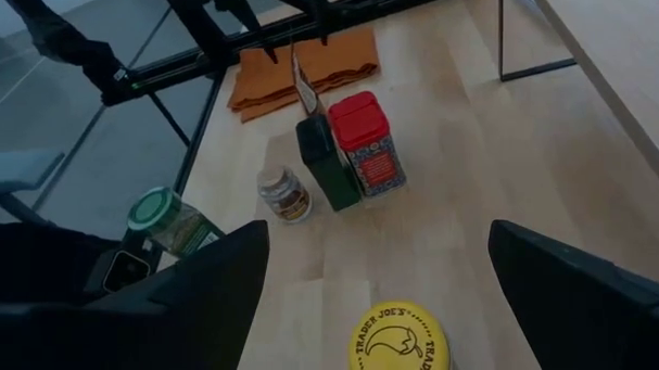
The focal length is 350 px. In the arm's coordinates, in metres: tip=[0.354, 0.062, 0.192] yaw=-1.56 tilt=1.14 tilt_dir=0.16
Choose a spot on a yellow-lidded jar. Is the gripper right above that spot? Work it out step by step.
Yellow-lidded jar: pixel (394, 335)
Going straight down, the gripper lands at: (422, 330)
Offset right in the image: about -0.014 m
Offset up in the image: about -0.002 m
Image right, in the arm's axes = (cos(yaw), sin(yaw)) = (cos(-1.56), sin(-1.56)) = (0.011, -1.000)
Image up, in the arm's axes = (-sin(yaw), cos(yaw)) = (1.000, 0.011)
Move = offset right * image right + offset up * image up = -0.014 * (0.011, -1.000) + (-0.002) * (1.000, 0.011) = (-0.002, 0.014) m
Target = tip + move = (0.354, 0.062) + (-0.002, 0.014) = (0.352, 0.076) m
Length of the move = sqrt((-0.002)^2 + 0.014^2) = 0.014 m
Lined up (within 0.02 m)? 0.014 < 0.02, so yes
